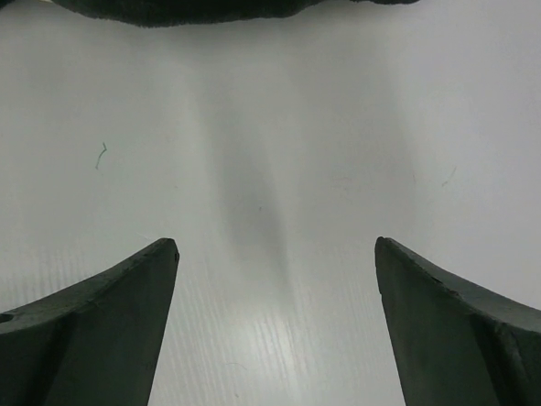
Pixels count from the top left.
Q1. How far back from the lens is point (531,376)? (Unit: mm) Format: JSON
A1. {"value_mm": 57}

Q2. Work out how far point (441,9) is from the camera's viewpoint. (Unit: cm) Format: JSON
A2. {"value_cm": 30.1}

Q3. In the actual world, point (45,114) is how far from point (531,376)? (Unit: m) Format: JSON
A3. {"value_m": 0.272}

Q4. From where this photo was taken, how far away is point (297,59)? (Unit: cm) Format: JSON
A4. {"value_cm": 27.6}

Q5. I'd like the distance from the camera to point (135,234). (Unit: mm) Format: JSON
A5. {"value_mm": 248}

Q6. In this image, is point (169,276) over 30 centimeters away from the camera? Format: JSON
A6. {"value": false}

